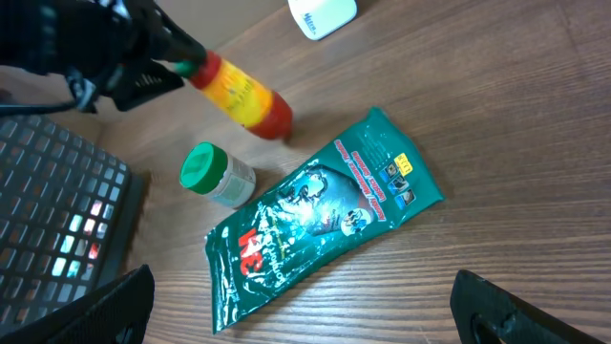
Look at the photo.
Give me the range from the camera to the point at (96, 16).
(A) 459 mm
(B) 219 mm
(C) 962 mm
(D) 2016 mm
B

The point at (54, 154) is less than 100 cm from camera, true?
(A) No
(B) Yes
B

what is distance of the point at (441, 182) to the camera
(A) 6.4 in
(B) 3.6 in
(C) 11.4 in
C

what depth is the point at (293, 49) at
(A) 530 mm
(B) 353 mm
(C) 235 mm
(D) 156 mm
A

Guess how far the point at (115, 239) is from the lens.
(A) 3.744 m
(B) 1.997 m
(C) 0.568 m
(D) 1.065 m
C

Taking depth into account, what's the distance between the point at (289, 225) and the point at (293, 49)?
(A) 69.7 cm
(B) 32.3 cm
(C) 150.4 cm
B

